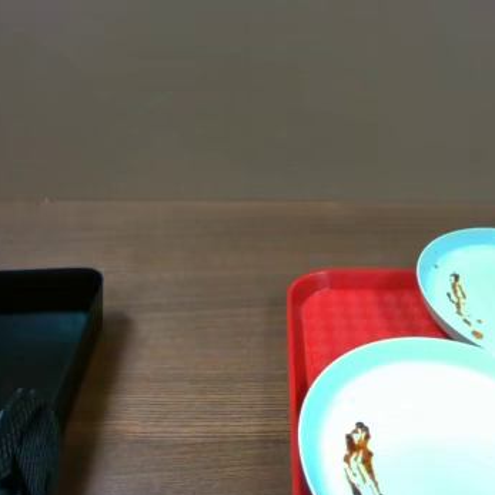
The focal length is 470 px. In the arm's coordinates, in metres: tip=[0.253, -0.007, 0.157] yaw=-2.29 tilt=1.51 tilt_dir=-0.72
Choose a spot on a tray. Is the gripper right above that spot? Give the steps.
Tray: at (354, 307)
Going straight down, the gripper lands: below the image
Gap right in the image ≈ 0.065 m
Gap up in the image ≈ 0.271 m
Image right, in the arm's axes = (cos(yaw), sin(yaw)) = (cos(-2.29), sin(-2.29)) = (-0.659, -0.752)
Image up, in the arm's axes = (-sin(yaw), cos(yaw)) = (0.752, -0.659)
Move = gap right × image right + gap up × image up = 0.065 × (-0.659, -0.752) + 0.271 × (0.752, -0.659) = (0.161, -0.227) m
New position = tip + move = (0.253, -0.007) + (0.161, -0.227) = (0.414, -0.234) m
Distance to move = √(0.161² + (-0.227)²) = 0.278 m
Lined up (within 0.02 m)? 0.278 ≥ 0.02, so no
